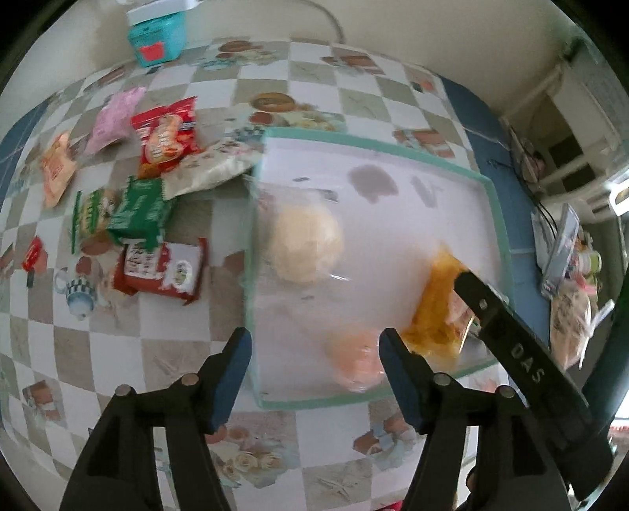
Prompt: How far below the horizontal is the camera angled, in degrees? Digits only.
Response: 72

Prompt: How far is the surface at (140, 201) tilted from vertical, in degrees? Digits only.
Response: 62

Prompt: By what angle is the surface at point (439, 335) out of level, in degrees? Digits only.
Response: 52

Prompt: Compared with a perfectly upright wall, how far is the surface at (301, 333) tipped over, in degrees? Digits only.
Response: 89

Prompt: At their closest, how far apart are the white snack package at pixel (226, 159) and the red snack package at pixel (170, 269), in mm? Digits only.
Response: 30

